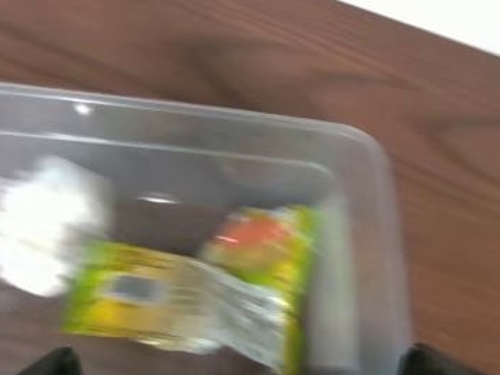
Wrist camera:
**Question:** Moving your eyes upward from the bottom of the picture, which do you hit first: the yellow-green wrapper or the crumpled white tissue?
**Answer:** the yellow-green wrapper

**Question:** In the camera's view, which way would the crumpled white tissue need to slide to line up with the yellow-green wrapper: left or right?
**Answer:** right

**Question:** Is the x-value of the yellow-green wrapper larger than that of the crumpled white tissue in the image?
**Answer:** yes

